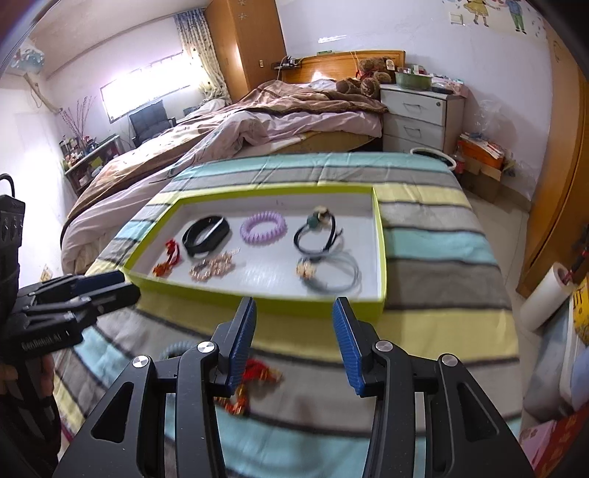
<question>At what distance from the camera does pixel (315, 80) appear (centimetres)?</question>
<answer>~162.1 cm</answer>
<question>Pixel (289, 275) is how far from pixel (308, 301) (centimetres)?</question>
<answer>~6.0 cm</answer>
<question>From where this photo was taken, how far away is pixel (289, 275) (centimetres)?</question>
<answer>~21.0 cm</answer>
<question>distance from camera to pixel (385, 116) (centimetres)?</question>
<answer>~104.3 cm</answer>
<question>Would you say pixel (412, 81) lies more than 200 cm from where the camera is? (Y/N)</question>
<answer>N</answer>
